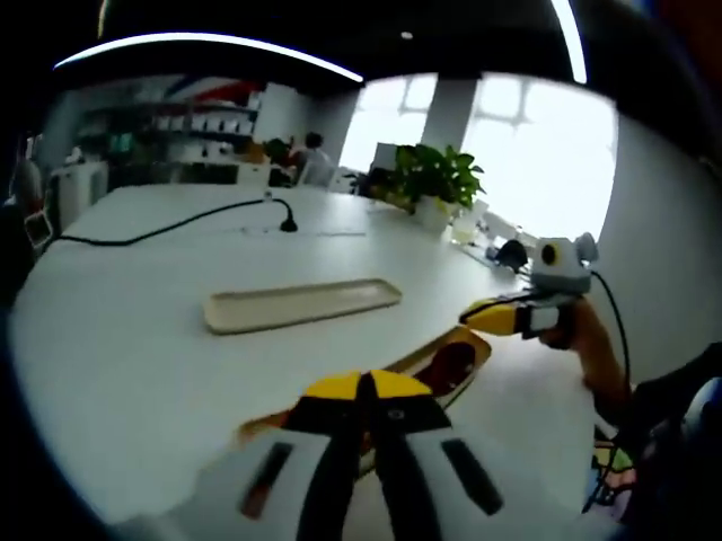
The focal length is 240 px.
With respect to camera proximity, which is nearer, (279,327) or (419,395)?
(419,395)

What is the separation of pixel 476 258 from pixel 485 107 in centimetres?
243.5

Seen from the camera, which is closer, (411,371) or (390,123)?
(411,371)

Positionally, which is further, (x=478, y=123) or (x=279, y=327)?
(x=478, y=123)

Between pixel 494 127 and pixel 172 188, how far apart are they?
278.9 centimetres

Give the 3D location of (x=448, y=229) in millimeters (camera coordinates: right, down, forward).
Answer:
(345, -160, 963)

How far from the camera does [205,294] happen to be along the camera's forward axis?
0.204 m

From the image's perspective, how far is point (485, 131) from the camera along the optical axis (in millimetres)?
2068

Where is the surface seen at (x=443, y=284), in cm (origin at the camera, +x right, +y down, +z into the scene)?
(13.7, 3.2, 41.0)

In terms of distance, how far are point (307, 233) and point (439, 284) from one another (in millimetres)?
274

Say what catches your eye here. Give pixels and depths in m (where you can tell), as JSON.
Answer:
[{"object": "big white table", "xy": [124, 338]}, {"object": "flat beige tray", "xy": [302, 304], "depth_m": 0.244}, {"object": "black cable", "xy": [169, 225]}]

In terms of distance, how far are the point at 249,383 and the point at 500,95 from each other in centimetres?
305.4

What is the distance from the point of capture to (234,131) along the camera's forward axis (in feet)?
11.088

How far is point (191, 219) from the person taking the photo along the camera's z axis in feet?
0.974

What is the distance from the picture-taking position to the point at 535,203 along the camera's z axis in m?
1.816

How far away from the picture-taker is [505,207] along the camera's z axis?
81.15 inches

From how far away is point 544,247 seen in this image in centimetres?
21.8

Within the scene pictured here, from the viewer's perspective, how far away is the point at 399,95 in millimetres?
2867
